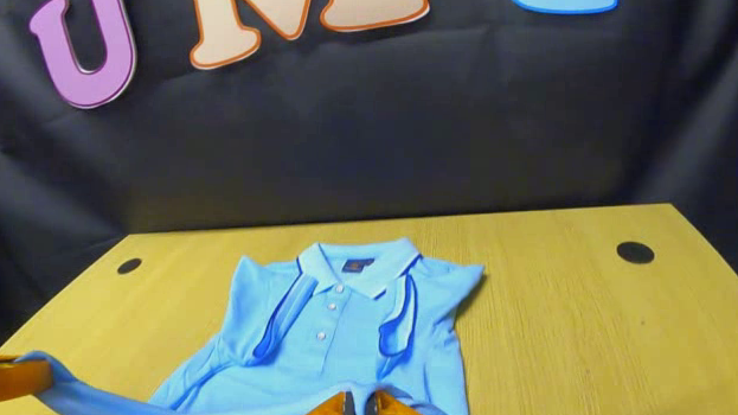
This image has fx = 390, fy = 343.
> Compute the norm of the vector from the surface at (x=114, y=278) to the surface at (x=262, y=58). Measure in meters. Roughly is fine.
The segment joining the surface at (x=114, y=278) and the surface at (x=262, y=58) has a length of 0.51m.
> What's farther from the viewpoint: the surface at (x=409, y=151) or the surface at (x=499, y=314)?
Out of the surface at (x=409, y=151) and the surface at (x=499, y=314), the one further from the camera is the surface at (x=409, y=151).
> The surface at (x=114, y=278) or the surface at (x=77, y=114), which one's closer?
Depth-wise, of the surface at (x=77, y=114) and the surface at (x=114, y=278), the nearer is the surface at (x=77, y=114).
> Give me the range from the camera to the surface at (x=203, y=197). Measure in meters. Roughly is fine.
The range from the camera to the surface at (x=203, y=197) is 0.64m.
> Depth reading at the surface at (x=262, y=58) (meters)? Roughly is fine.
The surface at (x=262, y=58) lies at roughly 0.50m from the camera.
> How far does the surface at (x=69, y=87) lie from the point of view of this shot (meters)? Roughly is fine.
Measured from the camera, the surface at (x=69, y=87) is 0.46m away.
